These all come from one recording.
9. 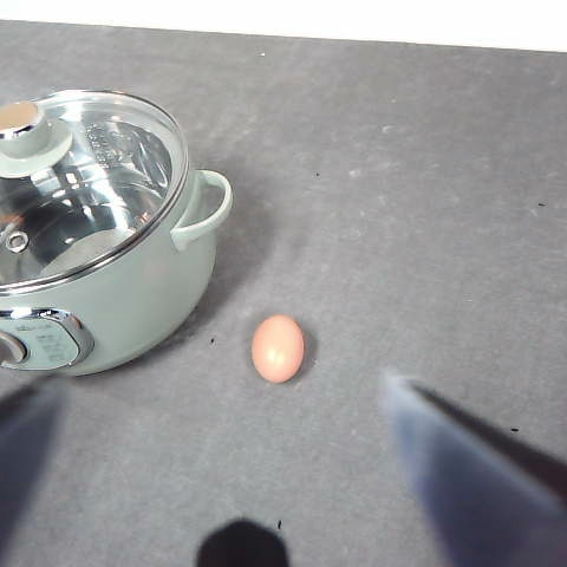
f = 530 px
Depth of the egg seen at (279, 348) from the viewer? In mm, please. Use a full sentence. In camera coordinates, the egg seen at (279, 348) has a depth of 420 mm.
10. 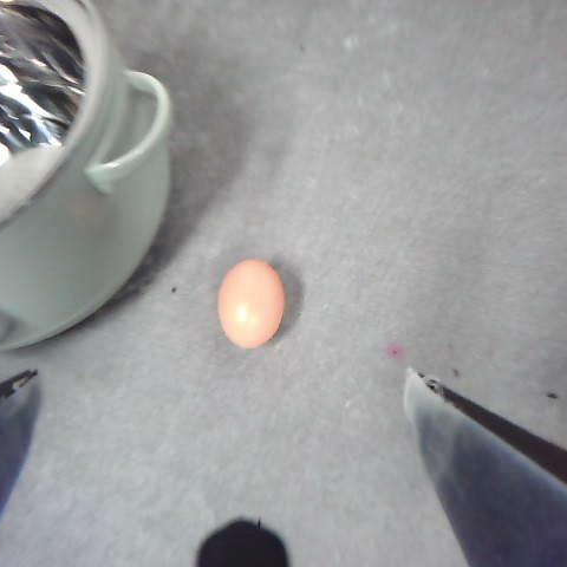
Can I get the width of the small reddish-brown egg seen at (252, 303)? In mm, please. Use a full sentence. A gripper closing on the small reddish-brown egg seen at (252, 303) needs an opening of about 43 mm.
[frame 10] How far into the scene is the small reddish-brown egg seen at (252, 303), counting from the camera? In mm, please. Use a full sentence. Seen from the camera, the small reddish-brown egg seen at (252, 303) lies at a depth of 329 mm.
